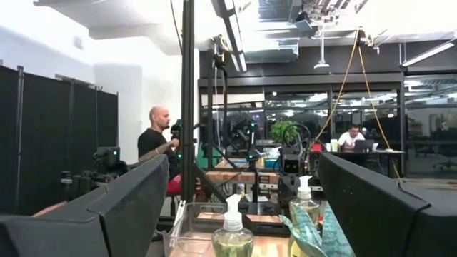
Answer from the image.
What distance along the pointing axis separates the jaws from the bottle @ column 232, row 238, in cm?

16.0 cm.

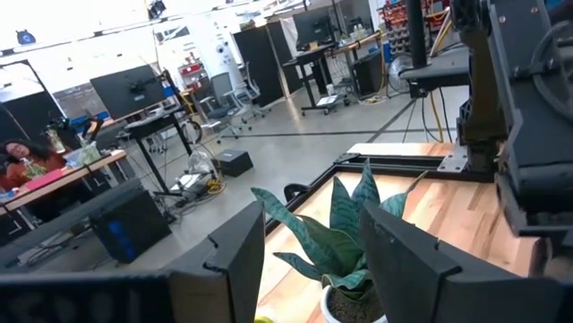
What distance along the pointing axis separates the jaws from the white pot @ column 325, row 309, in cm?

17.6 cm.

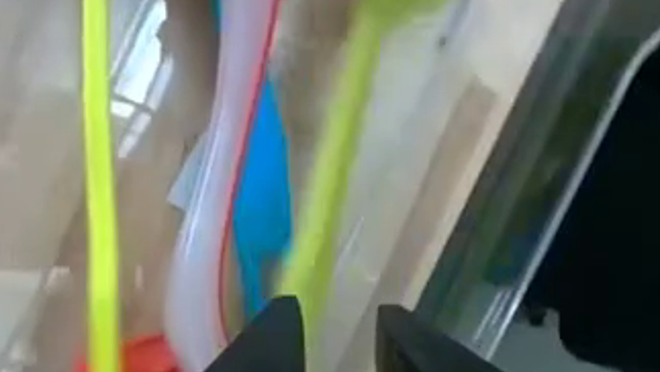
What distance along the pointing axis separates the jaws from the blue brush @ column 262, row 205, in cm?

10.0 cm.

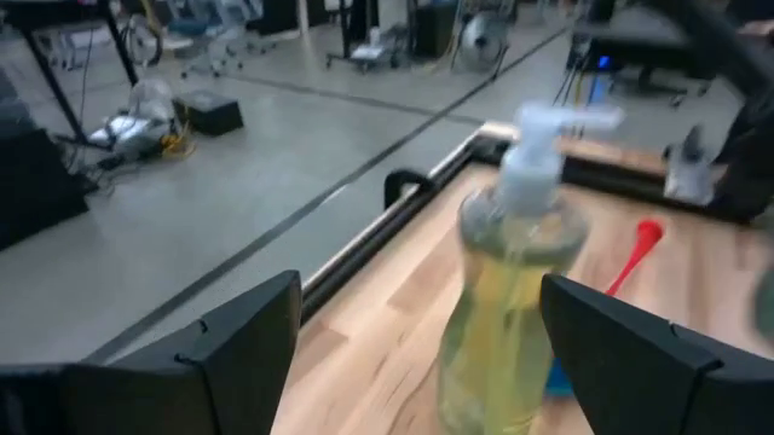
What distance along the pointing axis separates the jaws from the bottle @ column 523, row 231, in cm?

7.3 cm.

